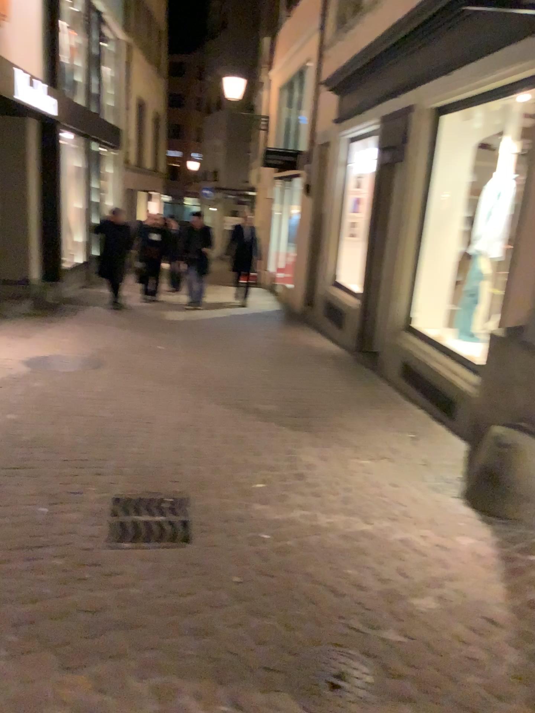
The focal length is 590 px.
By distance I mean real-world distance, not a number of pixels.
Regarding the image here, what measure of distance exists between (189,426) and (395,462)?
1402 mm

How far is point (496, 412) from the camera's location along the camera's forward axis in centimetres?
343

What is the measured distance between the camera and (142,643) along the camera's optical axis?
6.30 ft

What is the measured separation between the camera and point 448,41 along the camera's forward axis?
4270 millimetres

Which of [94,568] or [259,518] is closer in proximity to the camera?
[94,568]

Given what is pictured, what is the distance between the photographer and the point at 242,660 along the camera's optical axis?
6.13ft

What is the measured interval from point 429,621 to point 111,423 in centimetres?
251

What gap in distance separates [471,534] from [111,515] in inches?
65.0

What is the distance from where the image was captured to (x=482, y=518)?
2.81 m

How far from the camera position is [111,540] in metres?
2.54

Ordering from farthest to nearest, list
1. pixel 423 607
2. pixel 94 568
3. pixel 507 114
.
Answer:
pixel 507 114 → pixel 94 568 → pixel 423 607

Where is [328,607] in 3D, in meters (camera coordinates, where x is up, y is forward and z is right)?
(-0.93, 2.13, 0.22)

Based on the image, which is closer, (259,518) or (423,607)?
(423,607)

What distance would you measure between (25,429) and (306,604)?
91.2 inches

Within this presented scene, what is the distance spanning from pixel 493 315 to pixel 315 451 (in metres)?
1.36

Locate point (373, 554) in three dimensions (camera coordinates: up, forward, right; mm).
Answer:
(-868, 2492, 451)

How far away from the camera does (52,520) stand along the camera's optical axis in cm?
265

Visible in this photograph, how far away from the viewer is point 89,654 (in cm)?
185

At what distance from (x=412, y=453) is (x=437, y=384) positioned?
0.90m

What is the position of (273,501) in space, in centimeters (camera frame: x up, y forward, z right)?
(-77, 298, 3)

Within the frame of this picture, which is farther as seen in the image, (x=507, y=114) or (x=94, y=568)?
(x=507, y=114)

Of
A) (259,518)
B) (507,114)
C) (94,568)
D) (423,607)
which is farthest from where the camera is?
(507,114)

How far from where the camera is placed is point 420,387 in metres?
4.59
